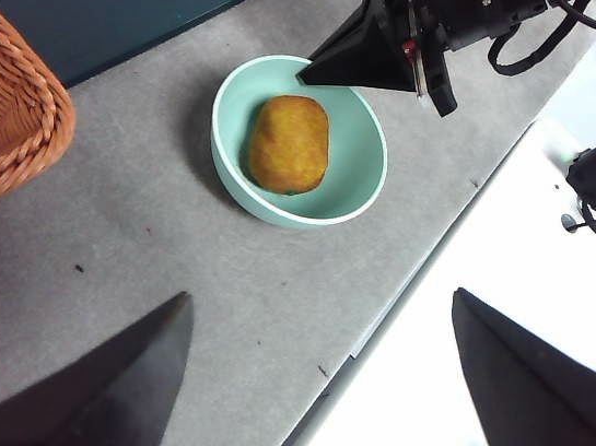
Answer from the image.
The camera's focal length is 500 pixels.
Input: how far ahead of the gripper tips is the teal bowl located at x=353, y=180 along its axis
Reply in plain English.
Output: Something like 22.1 centimeters.
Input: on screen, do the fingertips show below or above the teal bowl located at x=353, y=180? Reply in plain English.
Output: The fingertips appear below the teal bowl located at x=353, y=180 in the shot.
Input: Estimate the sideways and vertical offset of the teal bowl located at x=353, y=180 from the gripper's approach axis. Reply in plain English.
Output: Move the gripper 1.9 centimeters right and 4.8 centimeters down.
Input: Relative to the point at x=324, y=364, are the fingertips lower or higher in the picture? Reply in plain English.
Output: In the picture, the fingertips appear higher than the point at x=324, y=364.
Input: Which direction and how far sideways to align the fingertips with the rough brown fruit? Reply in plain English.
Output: Best guess: 2.4 centimeters left.
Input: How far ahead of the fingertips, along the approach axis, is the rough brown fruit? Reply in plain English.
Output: Around 20.0 centimeters to go.
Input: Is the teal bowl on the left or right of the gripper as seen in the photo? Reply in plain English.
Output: Easy: right.
